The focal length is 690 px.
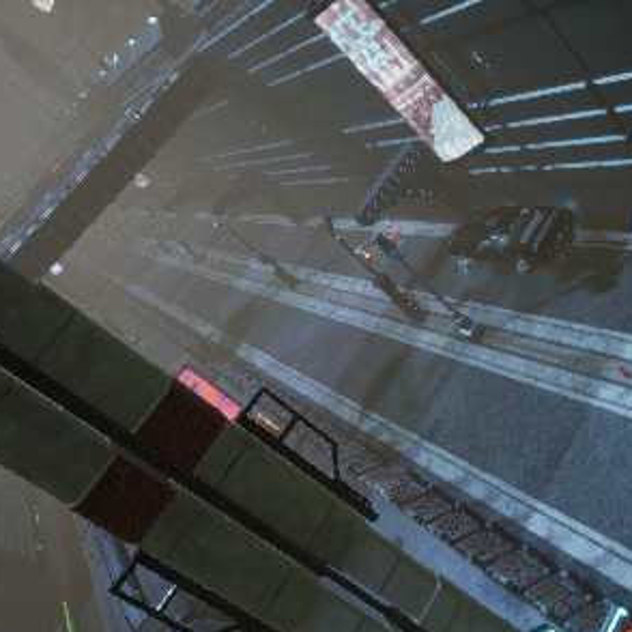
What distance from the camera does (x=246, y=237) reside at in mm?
48755

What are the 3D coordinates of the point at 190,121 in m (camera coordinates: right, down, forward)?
(-7.42, -11.82, 40.40)

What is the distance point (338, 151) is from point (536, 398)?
14977 millimetres

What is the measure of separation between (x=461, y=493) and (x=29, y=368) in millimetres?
12981

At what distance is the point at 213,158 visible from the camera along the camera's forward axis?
4417 centimetres

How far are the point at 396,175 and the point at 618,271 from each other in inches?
326

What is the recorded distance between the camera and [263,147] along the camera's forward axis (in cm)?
3607

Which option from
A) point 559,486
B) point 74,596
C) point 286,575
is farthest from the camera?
point 74,596

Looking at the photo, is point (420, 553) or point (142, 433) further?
point (420, 553)

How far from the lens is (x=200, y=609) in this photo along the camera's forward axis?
18.6m

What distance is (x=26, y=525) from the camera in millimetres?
37139

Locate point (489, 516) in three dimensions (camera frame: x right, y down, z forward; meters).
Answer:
(4.54, 5.01, 18.50)

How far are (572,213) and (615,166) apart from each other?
3.01 meters

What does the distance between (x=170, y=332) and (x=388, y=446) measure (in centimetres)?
2536

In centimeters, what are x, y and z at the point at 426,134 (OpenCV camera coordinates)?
(400, -656, 2361)

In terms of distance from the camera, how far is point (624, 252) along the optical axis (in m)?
20.2

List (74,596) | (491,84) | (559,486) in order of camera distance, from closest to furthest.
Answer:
(559,486), (491,84), (74,596)

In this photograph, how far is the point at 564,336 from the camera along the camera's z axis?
66.0 ft

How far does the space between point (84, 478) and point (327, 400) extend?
57.7 ft

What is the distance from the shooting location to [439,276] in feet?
88.9

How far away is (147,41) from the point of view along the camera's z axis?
35.5 meters

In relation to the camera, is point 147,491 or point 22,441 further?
point 147,491

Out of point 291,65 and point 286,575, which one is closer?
point 286,575
